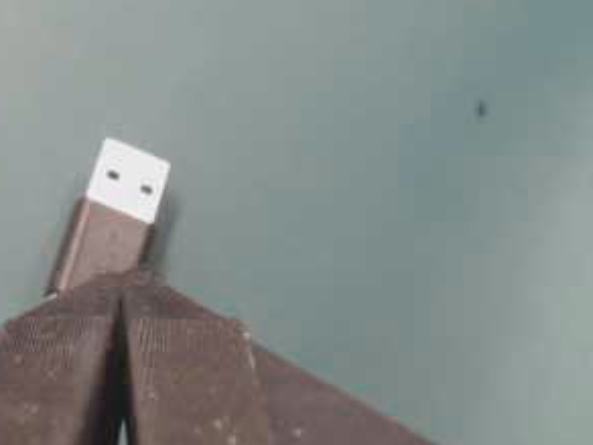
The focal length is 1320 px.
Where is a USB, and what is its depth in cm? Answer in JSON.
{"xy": [112, 218], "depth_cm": 17.5}
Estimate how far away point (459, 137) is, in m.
0.208
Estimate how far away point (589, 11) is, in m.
0.213
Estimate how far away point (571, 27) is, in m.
0.213
